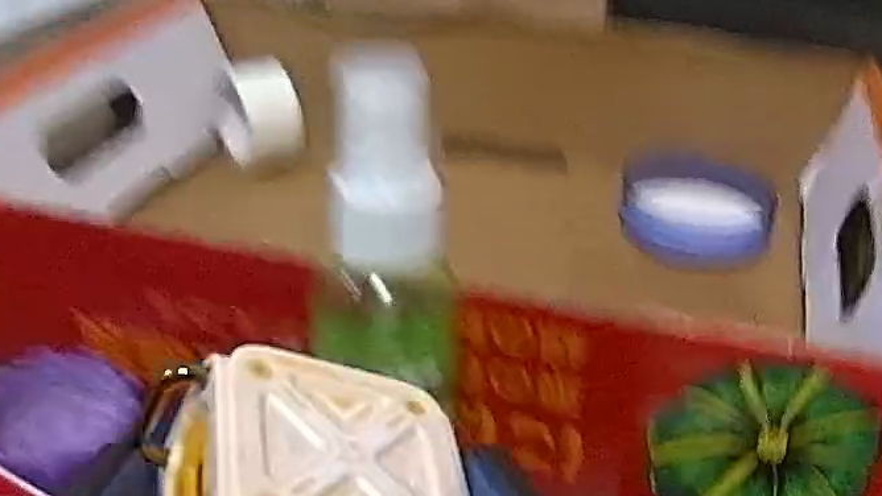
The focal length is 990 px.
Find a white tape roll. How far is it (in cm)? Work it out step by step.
Pixel: (260, 131)
Edge pixels: (250, 60), (266, 165)
Span in the image = √((266 − 250)² + (165 − 60)²) = 106 px
Actual span ≈ 5.0 cm
Depth = focal length × actual span / span in the image = 990 × 5.0 / 106 = 46.7 cm
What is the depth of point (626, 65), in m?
0.420
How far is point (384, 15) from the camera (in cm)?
45.9
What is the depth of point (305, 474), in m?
0.126
